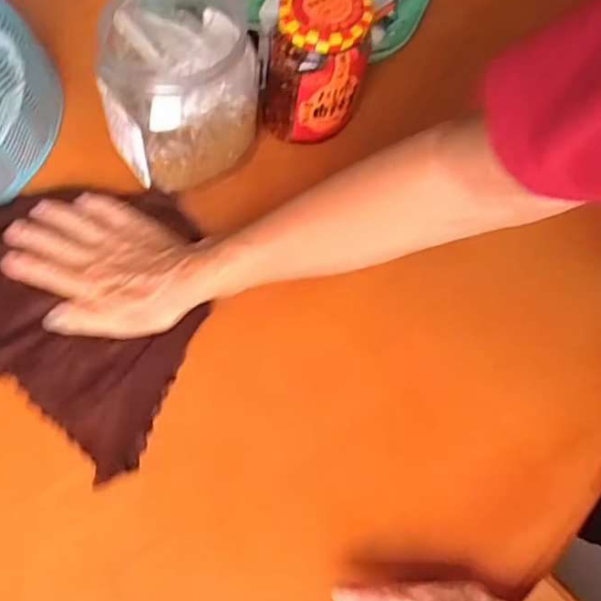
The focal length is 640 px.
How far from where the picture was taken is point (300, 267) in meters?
0.423

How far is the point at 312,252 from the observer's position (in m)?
0.415

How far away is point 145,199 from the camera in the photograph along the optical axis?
0.491m

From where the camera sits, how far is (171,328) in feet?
1.469

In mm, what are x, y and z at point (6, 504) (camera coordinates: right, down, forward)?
(-199, 138, 409)

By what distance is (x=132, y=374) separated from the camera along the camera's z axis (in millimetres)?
443

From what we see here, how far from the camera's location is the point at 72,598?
396 mm

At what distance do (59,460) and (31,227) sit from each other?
179mm

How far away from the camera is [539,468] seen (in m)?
0.474

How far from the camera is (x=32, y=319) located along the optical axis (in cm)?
44.6

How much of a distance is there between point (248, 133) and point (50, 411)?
0.254 metres

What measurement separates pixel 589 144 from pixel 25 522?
38.6 cm

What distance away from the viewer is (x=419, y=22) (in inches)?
23.14

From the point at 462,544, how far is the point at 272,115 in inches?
13.54

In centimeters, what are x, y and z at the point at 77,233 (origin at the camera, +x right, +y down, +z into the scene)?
(-17.4, -5.2, 46.9)

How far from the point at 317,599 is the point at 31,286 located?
0.291 meters

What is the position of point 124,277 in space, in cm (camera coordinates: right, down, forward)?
(-12.7, -1.7, 44.1)
